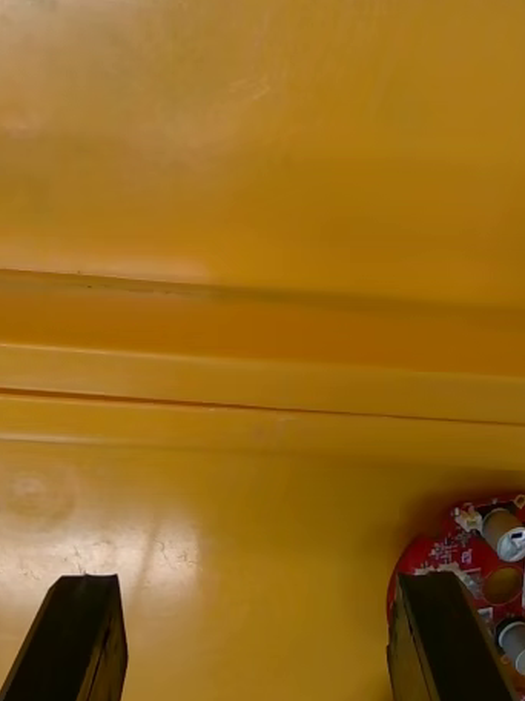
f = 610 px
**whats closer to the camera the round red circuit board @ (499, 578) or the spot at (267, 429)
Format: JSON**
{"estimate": "spot at (267, 429)"}

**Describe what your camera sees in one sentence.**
Two dark gripper fingers reach in from the bottom over a shiny yellow-orange surface with raised ridges running across it, and a round red circuit board is partly visible at the lower right.

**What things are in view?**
A glossy yellow-orange ridged surface, part of a red circuit board with cylindrical components, and two dark gripper fingers.

